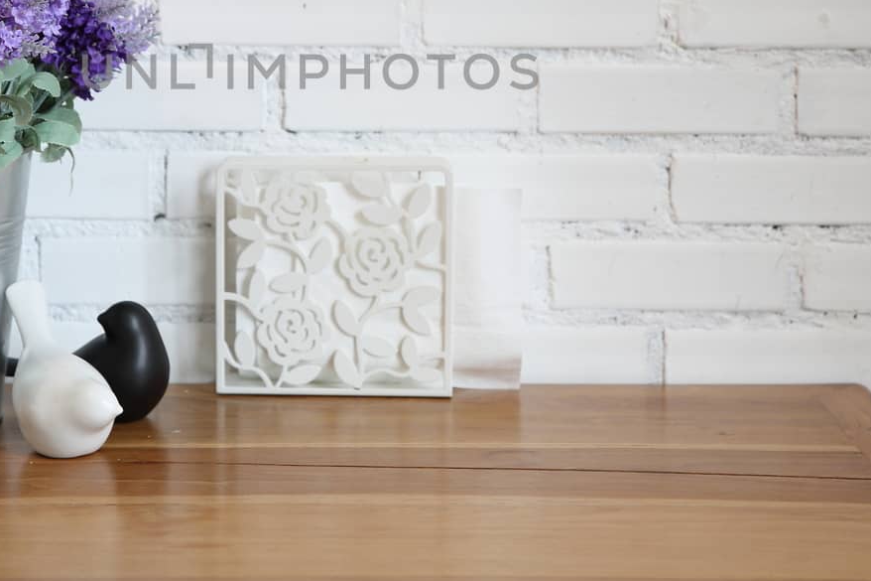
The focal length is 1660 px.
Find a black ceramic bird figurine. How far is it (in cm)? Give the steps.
Location: (129, 359)
Opposite edges: (116, 303), (144, 416)
Span in pixels = sqrt((144 - 116)**2 + (416 - 303)**2) = 116 px
Actual span ~ 7.6 cm
Distance = focal length * actual span / span in pixels = 1660 * 7.6 / 116 = 108.8 cm
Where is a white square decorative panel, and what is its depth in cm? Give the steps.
Location: (335, 276)
Opposite edges: (304, 159), (364, 394)
Span in pixels = sqrt((364 - 304)**2 + (394 - 159)**2) = 243 px
Actual span ~ 17.0 cm
Distance = focal length * actual span / span in pixels = 1660 * 17.0 / 243 = 116.1 cm
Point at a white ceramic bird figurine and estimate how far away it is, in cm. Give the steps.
Location: (57, 384)
Opposite edges: (17, 281), (81, 454)
Span in pixels = sqrt((81 - 17)**2 + (454 - 281)**2) = 184 px
Actual span ~ 11.6 cm
Distance = focal length * actual span / span in pixels = 1660 * 11.6 / 184 = 104.7 cm
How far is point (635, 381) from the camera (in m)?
1.220
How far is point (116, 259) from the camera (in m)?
1.213
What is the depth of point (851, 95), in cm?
120.2
